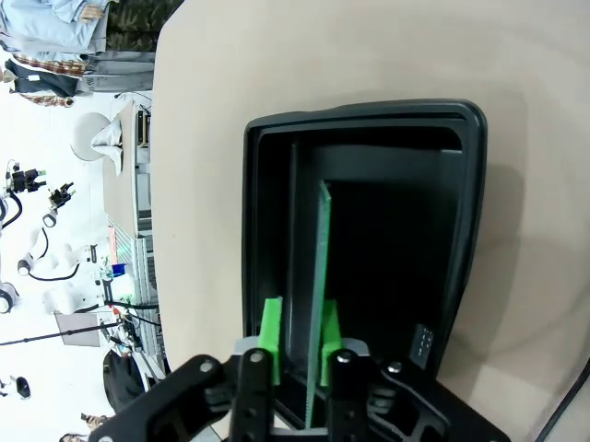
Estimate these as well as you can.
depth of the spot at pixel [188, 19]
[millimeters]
Looks like 336 mm.
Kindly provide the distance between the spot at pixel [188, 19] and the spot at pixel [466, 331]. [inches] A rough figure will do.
Roughly 17 in.
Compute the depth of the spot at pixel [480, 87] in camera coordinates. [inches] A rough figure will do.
About 4 in.
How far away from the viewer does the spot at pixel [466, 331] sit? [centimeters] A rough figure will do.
About 13 cm.
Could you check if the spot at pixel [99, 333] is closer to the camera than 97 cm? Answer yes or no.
no
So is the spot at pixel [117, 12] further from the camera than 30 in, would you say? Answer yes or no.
yes
